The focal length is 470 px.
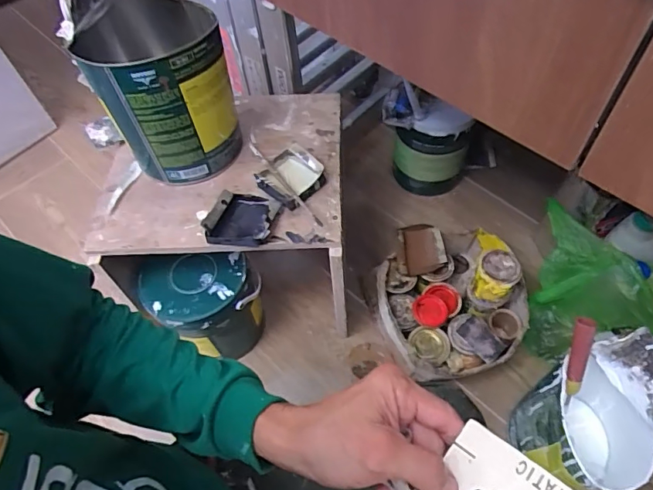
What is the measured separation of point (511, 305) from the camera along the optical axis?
0.815 metres

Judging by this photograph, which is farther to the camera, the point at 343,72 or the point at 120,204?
the point at 343,72

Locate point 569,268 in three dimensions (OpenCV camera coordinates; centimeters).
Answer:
(38.4, 3.7, 72.7)

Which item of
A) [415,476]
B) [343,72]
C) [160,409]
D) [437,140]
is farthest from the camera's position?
[343,72]

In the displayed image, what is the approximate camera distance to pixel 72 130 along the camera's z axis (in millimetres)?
1140

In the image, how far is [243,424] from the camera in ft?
1.056

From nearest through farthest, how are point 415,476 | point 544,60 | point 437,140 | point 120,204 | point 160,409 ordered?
1. point 415,476
2. point 544,60
3. point 160,409
4. point 120,204
5. point 437,140

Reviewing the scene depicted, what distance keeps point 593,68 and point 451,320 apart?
0.565 metres

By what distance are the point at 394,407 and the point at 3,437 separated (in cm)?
21.1

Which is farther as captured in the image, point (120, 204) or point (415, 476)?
point (120, 204)

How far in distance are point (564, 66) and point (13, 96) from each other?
3.508ft

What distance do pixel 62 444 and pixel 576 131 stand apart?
39.6 cm

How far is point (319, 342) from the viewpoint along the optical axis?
86.0 cm

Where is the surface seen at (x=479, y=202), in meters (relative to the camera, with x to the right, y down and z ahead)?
(0.342, -0.094, 1.041)

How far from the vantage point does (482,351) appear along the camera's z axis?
765mm

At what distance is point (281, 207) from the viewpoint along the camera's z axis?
65.4 centimetres

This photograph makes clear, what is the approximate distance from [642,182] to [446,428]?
212mm

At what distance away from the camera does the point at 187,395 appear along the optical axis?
1.112 ft

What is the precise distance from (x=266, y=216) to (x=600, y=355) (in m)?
0.487

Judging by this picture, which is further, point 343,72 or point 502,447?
point 343,72

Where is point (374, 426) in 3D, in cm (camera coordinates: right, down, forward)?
(2.9, 11.0, 28.8)

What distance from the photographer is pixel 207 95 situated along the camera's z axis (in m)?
0.606

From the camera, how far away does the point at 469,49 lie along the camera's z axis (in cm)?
35.3
